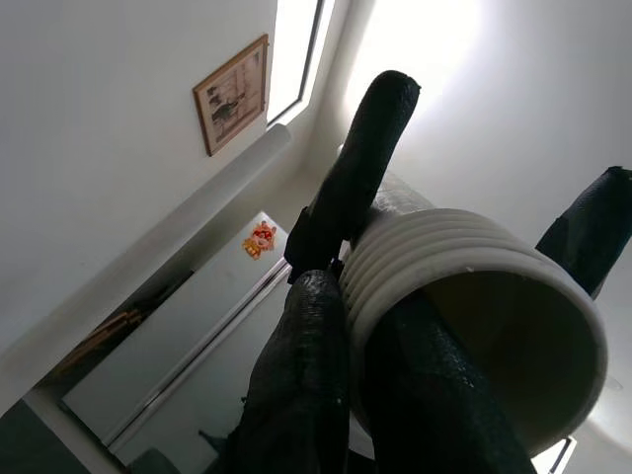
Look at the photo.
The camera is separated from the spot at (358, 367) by seven centimetres.
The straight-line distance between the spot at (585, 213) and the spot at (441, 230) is four centimetres.
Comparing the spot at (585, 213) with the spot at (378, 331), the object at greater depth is the spot at (585, 213).
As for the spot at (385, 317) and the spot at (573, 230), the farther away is the spot at (573, 230).
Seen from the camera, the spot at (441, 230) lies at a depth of eight centimetres.
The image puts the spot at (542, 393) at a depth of eight centimetres.
